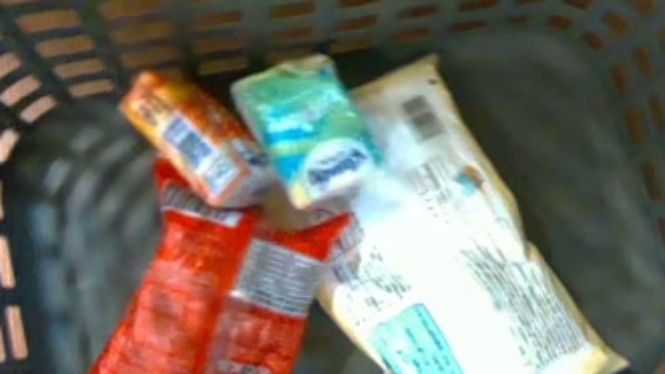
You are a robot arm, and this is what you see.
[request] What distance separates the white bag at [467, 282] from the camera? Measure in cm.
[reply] 33.2 centimeters.
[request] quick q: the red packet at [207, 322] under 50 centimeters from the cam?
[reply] Yes.
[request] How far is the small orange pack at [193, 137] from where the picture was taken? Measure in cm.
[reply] 31.9 centimeters.
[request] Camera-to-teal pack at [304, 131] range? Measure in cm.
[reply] 32.7 centimeters.
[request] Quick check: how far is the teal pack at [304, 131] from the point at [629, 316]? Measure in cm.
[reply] 23.3 centimeters.
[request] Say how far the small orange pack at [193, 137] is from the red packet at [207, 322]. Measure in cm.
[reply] 8.8 centimeters.
